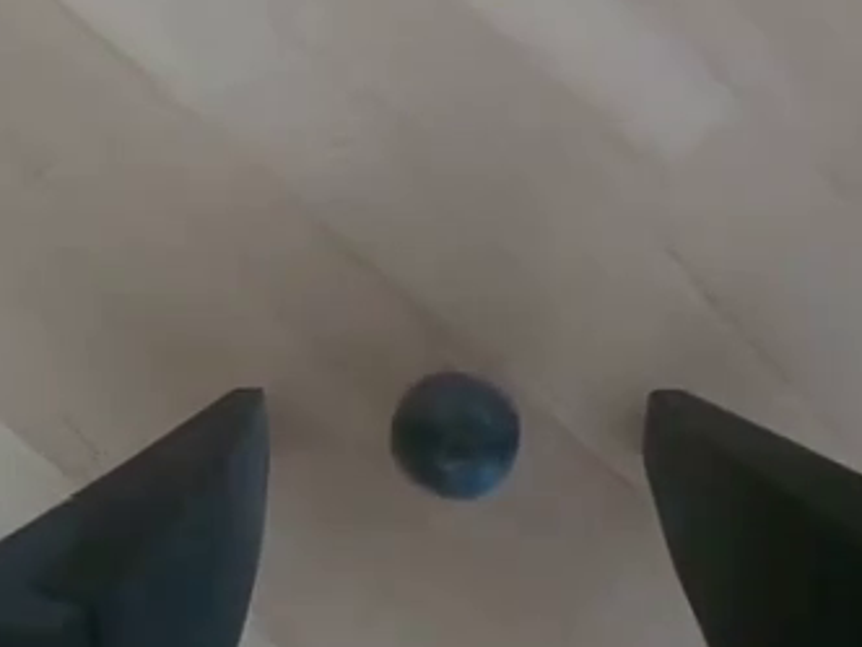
### What lateral offset separates the small dark round berry from the gripper's fingertips (millimetres)?
Centering the tool tip on the small dark round berry calls for a sideways translation of 3mm to the left.

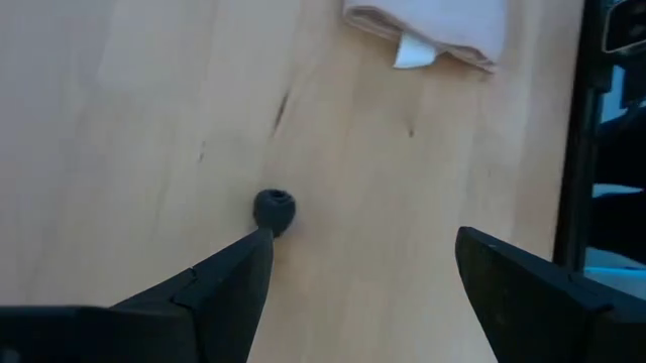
### What lateral offset separates the dark berry from the gripper's fingertips (millimetres)?
Centering the tool tip on the dark berry calls for a sideways translation of 40mm to the left.

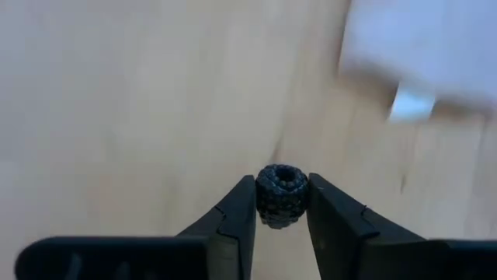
### What lateral offset separates the small dark berry from the gripper's fingertips (millimetres)?
Centering the tool tip on the small dark berry calls for a sideways translation of 2mm to the right.

